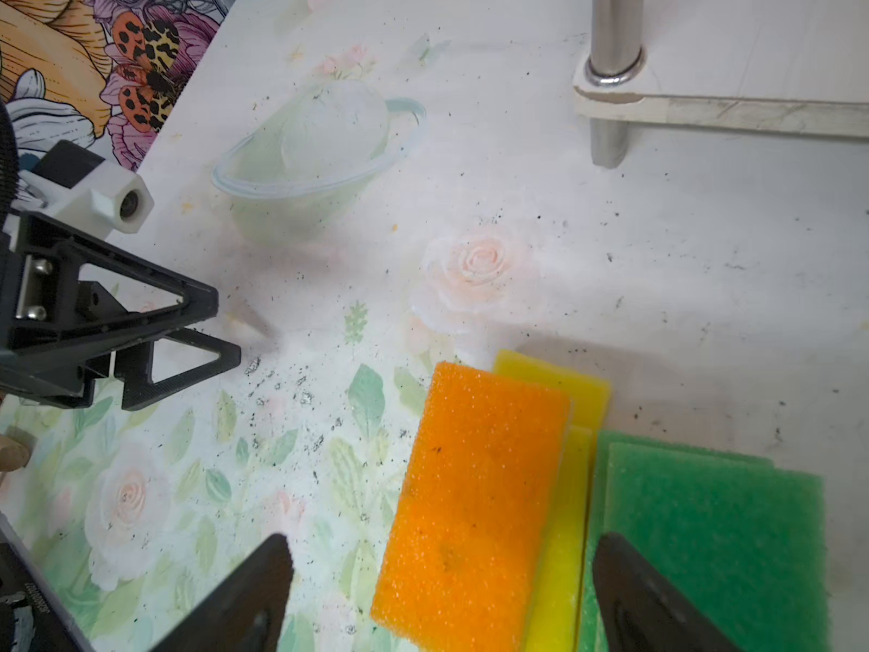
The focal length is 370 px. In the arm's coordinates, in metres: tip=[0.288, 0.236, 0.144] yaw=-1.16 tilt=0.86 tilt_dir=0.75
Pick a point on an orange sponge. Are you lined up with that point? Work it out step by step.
Orange sponge: at (472, 479)
Where the gripper would land, going straight down: (502, 522)
Error right in the image ~ -0.013 m
Error up in the image ~ 0.015 m
Image right, in the arm's axes = (cos(yaw), sin(yaw)) = (cos(-1.16), sin(-1.16)) = (0.399, -0.917)
Image up, in the arm's axes = (-sin(yaw), cos(yaw)) = (0.917, 0.399)
Move = error right * image right + error up * image up = -0.013 * (0.399, -0.917) + 0.015 * (0.917, 0.399) = (0.009, 0.018) m
Target = tip + move = (0.288, 0.236) + (0.009, 0.018) = (0.297, 0.254) m
Distance to move = sqrt(0.009**2 + 0.018**2) = 0.02012 m
Lined up (within 0.02 m)? 0.02012 >= 0.02, so no
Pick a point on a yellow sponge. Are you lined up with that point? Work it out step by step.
Yellow sponge: at (562, 509)
Where the gripper would land, going straight down: (502, 522)
Error right in the image ~ 0.023 m
Error up in the image ~ 0.004 m
Image right, in the arm's axes = (cos(yaw), sin(yaw)) = (cos(-1.16), sin(-1.16)) = (0.399, -0.917)
Image up, in the arm's axes = (-sin(yaw), cos(yaw)) = (0.917, 0.399)
Move = error right * image right + error up * image up = 0.023 * (0.399, -0.917) + 0.004 * (0.917, 0.399) = (0.013, -0.019) m
Target = tip + move = (0.288, 0.236) + (0.013, -0.019) = (0.301, 0.217) m
Distance to move = sqrt(0.013**2 + (-0.019)**2) = 0.023 m
Lined up (within 0.02 m)? 0.023 >= 0.02, so no
